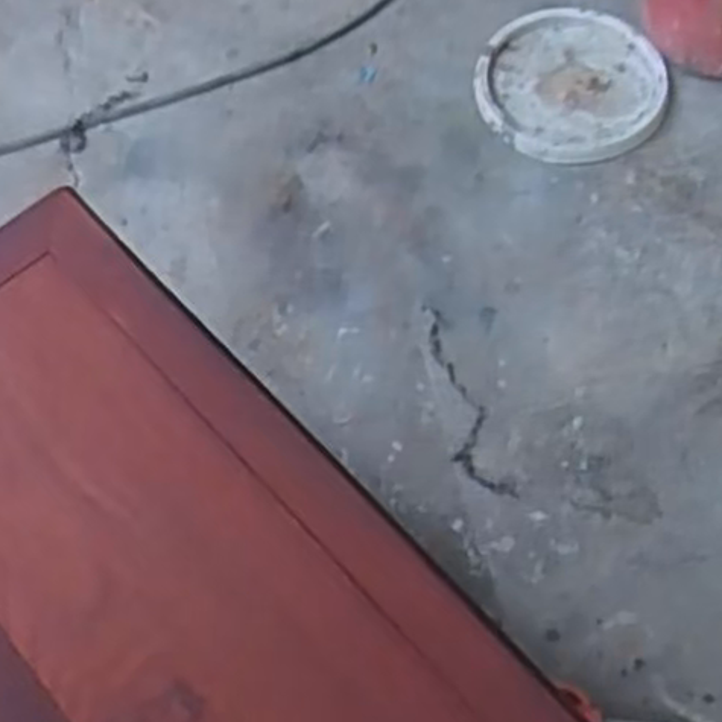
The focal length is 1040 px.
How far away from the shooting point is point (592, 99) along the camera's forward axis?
1.062 metres

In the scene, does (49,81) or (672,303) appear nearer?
(672,303)

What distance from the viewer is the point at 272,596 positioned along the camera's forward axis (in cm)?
53.2

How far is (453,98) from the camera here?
42.88 inches

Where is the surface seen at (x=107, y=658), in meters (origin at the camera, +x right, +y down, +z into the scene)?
(-0.127, 0.149, 0.527)

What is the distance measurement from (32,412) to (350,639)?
22.2 centimetres

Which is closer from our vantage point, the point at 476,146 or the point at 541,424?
the point at 541,424

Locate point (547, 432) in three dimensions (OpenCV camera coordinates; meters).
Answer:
(0.166, 0.064, 0.920)

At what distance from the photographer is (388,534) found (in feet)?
1.773

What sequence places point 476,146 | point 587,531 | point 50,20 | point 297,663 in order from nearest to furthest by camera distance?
point 297,663
point 587,531
point 476,146
point 50,20

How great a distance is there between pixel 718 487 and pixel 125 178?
649 millimetres

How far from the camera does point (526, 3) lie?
1131mm

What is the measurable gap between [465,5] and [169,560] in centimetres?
80.6

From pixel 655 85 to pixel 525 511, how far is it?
1.542ft

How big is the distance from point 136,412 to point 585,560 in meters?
0.442

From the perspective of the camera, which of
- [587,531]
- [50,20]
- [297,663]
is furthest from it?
[50,20]

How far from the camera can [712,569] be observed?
851mm

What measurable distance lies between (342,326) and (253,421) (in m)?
0.413

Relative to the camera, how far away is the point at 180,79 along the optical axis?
1.125 metres

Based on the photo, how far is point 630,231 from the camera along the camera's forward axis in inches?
39.30

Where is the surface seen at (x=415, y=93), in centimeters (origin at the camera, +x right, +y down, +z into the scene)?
(5.8, -28.2, 109.7)

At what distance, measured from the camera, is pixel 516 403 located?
93.2cm

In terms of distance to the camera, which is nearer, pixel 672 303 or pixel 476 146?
pixel 672 303
